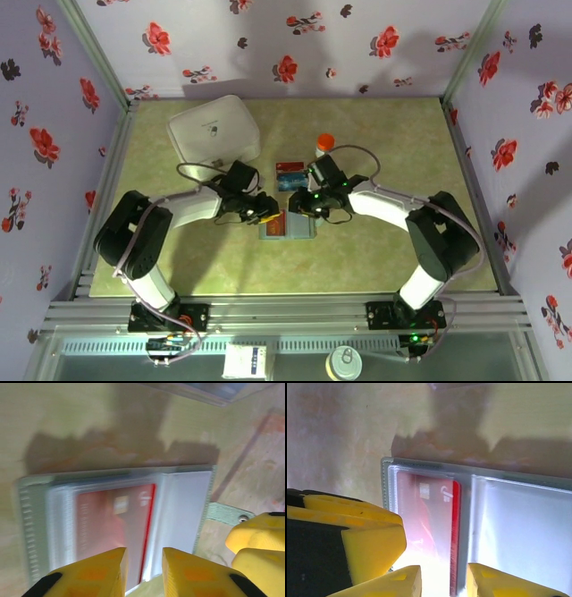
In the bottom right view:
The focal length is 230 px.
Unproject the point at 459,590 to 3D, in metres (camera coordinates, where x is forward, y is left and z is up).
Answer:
(0.158, -0.021, -0.070)

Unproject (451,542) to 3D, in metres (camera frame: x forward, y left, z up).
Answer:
(0.153, -0.015, -0.036)

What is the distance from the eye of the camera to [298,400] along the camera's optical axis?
0.878 ft

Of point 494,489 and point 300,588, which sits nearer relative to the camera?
point 300,588

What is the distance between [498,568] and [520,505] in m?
0.043

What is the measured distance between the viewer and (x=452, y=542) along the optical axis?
152mm

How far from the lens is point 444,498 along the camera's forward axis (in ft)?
0.486

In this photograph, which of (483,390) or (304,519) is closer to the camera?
(304,519)

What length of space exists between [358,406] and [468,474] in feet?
0.403

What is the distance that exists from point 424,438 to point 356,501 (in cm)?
6.5

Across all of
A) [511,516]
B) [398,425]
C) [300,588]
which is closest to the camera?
[300,588]

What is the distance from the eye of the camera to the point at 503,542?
12.8 centimetres

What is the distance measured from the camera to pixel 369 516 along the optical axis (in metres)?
0.144

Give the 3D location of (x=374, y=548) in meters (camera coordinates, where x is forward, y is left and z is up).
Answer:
(0.110, 0.027, -0.029)

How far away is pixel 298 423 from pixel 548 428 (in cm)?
28.2

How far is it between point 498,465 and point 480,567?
0.065 meters

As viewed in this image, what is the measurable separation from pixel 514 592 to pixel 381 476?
151mm

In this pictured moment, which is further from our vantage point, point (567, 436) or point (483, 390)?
point (483, 390)

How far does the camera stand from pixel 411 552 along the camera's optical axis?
182 millimetres

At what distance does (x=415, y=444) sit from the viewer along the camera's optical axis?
0.166 meters

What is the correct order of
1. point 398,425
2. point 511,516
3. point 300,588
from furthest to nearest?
1. point 398,425
2. point 511,516
3. point 300,588

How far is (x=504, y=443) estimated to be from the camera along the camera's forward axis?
0.124 meters

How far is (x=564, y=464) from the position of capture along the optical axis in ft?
0.350
